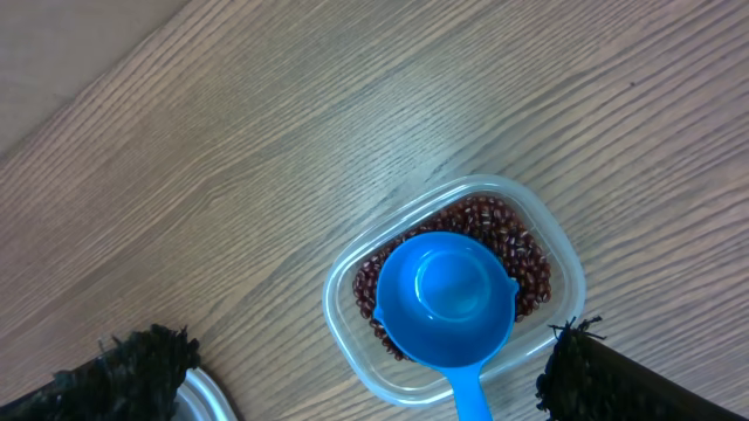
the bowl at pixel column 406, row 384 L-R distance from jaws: Right 24 mm.
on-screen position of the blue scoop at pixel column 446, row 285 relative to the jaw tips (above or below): Above.
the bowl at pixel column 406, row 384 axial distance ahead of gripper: 114 mm.
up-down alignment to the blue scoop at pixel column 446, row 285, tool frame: Down 92 mm.
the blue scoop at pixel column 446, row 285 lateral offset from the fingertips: Right 53 mm.
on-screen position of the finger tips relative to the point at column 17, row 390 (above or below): Above.
